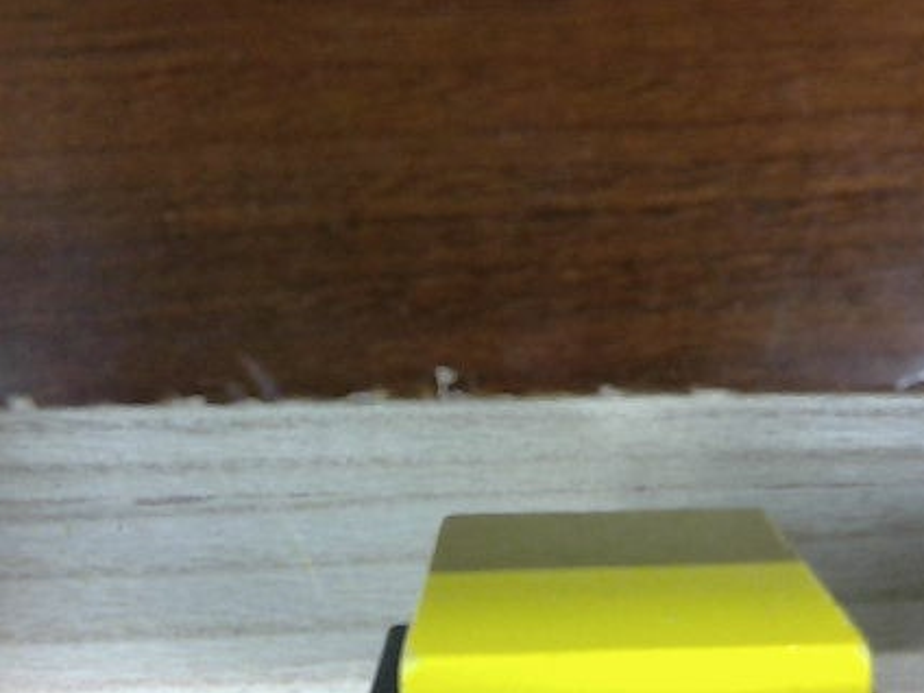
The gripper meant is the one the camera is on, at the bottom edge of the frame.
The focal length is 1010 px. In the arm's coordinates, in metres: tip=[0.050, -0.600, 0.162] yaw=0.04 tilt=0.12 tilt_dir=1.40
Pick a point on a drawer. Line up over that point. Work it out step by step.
Drawer: at (153, 572)
Where the gripper would land: (605, 675)
Gap right in the picture ~ -0.087 m
Gap up in the picture ~ 0.007 m
Picture right, in the arm's axes = (cos(yaw), sin(yaw)) = (cos(0.04), sin(0.04)) = (0.999, 0.040)
Picture up, in the arm's axes = (-sin(yaw), cos(yaw)) = (-0.040, 0.999)
Move = gap right * picture right + gap up * picture up = -0.087 * (0.999, 0.040) + 0.007 * (-0.040, 0.999) = (-0.087, 0.004) m
New position = tip + move = (0.050, -0.600) + (-0.087, 0.004) = (-0.037, -0.596) m
Length of the move = sqrt((-0.087)**2 + 0.004**2) = 0.087 m
Lined up already (within 0.02 m)? 0.087 >= 0.02, so no
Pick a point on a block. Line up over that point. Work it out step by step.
Block: at (630, 681)
Where the gripper would land: (605, 675)
Gap right in the picture ~ 0.000 m
Gap up in the picture ~ 0.016 m
Picture right, in the arm's axes = (cos(yaw), sin(yaw)) = (cos(0.04), sin(0.04)) = (0.999, 0.040)
Picture up, in the arm's axes = (-sin(yaw), cos(yaw)) = (-0.040, 0.999)
Move = gap right * picture right + gap up * picture up = 0.000 * (0.999, 0.040) + 0.016 * (-0.040, 0.999) = (-0.001, 0.016) m
New position = tip + move = (0.050, -0.600) + (-0.001, 0.016) = (0.049, -0.584) m
Length of the move = sqrt((-0.001)**2 + 0.016**2) = 0.016 m
Lined up already (within 0.02 m)? 0.016 < 0.02, so yes
